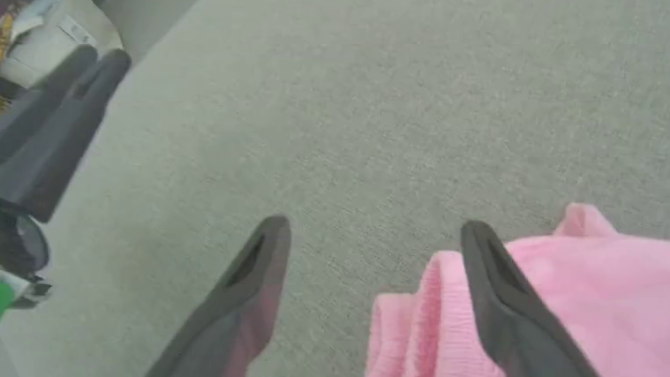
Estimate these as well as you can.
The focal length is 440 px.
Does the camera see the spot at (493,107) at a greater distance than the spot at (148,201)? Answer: No
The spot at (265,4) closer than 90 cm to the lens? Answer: Yes
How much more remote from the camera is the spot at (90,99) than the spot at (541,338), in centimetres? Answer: 13.7
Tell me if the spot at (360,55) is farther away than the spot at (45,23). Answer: No
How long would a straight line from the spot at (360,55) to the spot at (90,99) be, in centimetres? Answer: 20.4
